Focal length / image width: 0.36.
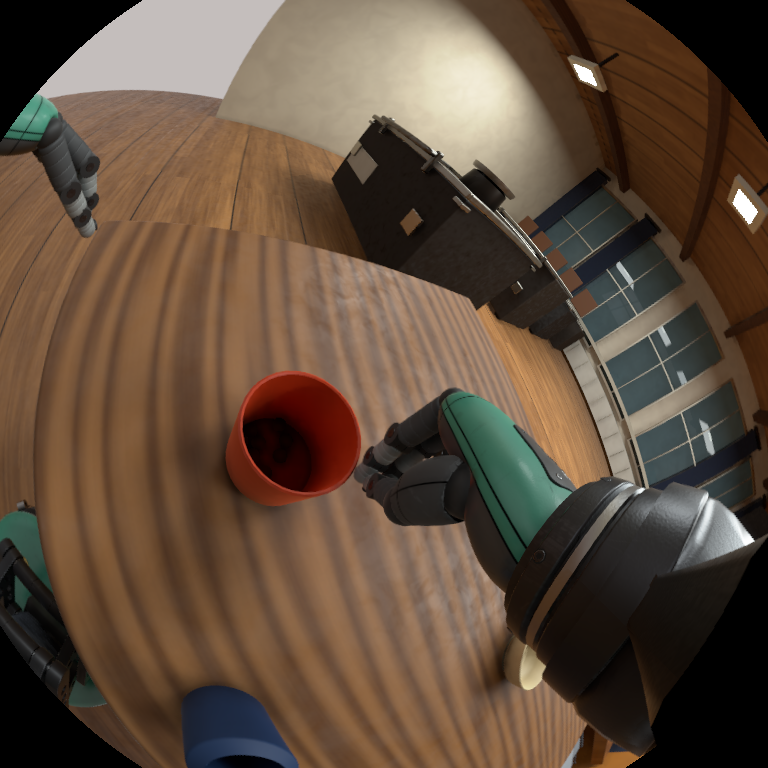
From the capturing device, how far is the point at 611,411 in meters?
4.42

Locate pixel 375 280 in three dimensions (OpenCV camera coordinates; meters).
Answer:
(-0.016, -0.199, 0.499)

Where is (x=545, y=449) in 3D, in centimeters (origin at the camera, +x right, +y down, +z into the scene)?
(165.7, 67.2, 241.3)

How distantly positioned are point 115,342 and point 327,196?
8.693 ft

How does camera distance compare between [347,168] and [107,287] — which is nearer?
[107,287]

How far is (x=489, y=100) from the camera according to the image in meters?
2.47

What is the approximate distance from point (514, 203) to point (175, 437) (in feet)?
23.39

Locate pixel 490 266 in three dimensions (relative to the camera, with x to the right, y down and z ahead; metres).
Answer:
(0.804, -0.887, 1.827)

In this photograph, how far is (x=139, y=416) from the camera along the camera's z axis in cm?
17.6

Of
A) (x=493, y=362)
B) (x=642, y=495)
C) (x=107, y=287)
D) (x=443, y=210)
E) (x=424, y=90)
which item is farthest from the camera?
(x=424, y=90)

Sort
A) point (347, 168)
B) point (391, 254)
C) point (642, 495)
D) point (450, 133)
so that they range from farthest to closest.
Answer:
point (450, 133)
point (347, 168)
point (391, 254)
point (642, 495)

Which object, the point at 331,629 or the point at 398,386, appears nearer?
the point at 331,629

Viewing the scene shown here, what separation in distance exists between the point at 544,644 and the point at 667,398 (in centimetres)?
690.0

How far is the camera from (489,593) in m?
0.31

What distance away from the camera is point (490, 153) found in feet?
11.71

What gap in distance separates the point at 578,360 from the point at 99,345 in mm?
6709

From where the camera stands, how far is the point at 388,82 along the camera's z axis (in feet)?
6.94

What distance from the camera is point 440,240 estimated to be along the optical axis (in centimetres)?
145.9

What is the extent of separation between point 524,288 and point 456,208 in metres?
2.02

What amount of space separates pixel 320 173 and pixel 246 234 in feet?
9.76

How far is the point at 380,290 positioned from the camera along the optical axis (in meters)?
0.49

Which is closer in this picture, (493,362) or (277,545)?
(277,545)

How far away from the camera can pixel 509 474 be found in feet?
0.25
